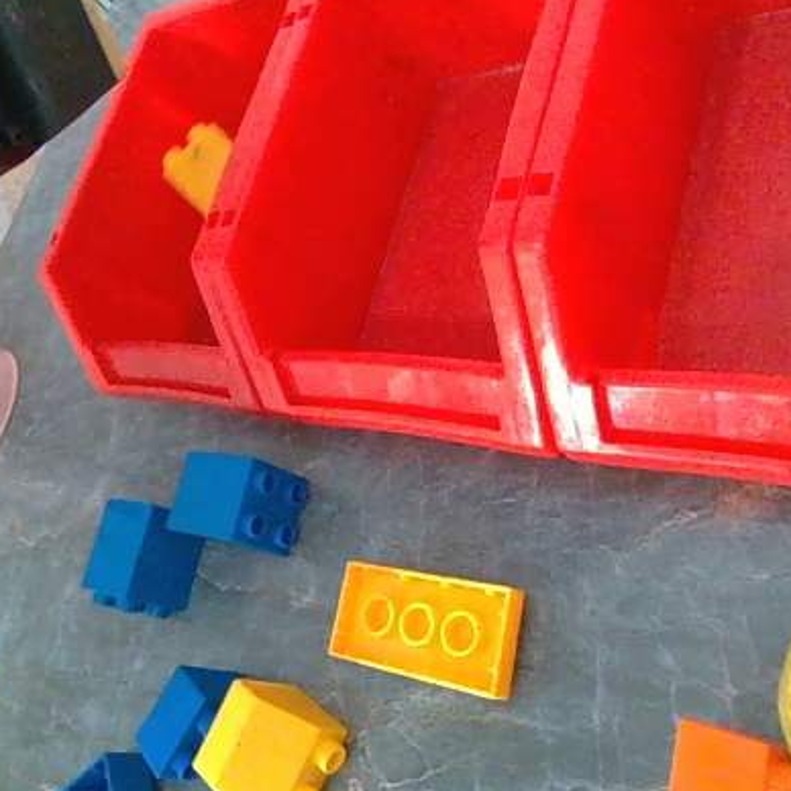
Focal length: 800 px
Prompt: Which direction should the orange block at (734,787) be nudged, right or left, to bring it sideways toward the yellow brick at (270,757) in the picture?
[A] right
[B] left
Response: [B]

Prompt: Does the orange block at (734,787) fail to be nearer the camera than the yellow brick at (270,757)?
[A] yes
[B] no
Response: [B]

Prompt: If image x increased to the left instead, would the x of the orange block at (734,787) minus the x of the yellow brick at (270,757) be positive or negative?
[A] positive
[B] negative
Response: [B]

Prompt: Moving at the same steady speed straight from the camera, which could the gripper reach last, the orange block at (734,787) or the yellow brick at (270,757)?
[A] the orange block
[B] the yellow brick
Response: [B]

